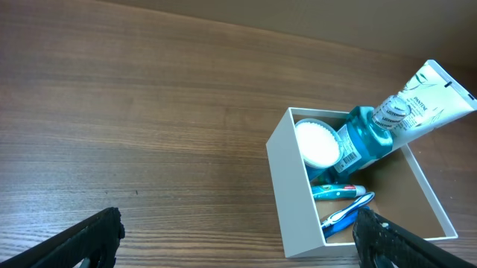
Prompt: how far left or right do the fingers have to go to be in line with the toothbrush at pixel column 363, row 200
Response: right: 7.8 inches

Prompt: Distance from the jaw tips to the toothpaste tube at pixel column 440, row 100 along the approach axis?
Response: 8.2 inches

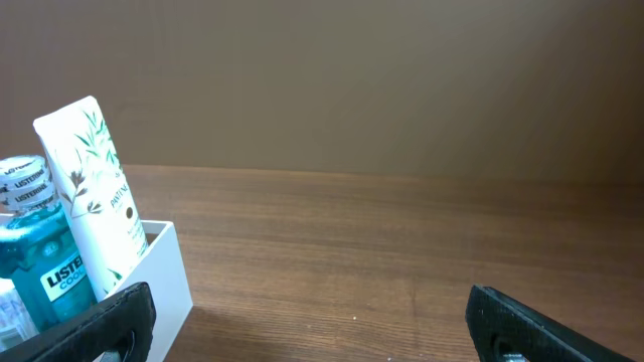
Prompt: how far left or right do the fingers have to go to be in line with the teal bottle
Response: left: 7.7 inches

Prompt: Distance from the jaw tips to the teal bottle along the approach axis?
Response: 4.3 inches

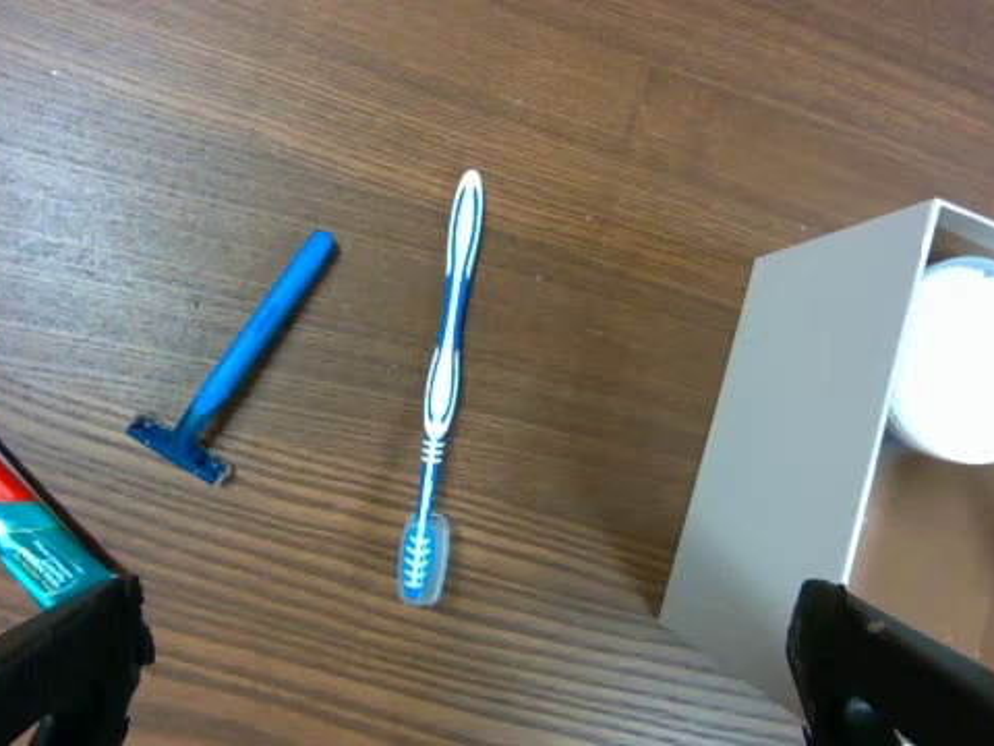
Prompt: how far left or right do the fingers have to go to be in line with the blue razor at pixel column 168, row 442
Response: left: 4.7 inches

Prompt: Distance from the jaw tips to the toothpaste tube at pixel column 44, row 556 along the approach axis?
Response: 4.9 inches

